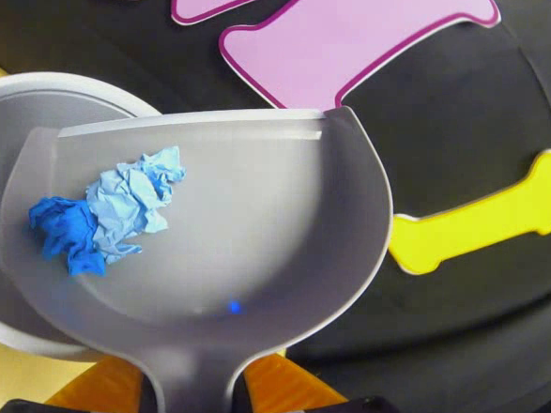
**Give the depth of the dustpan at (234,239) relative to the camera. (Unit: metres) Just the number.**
0.161

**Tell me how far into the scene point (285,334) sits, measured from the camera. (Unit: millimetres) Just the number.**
120

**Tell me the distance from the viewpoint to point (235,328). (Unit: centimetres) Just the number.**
13.5

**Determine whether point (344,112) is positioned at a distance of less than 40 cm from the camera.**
Yep

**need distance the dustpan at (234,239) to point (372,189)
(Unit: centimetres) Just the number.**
8.0

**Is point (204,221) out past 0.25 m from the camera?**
Nope

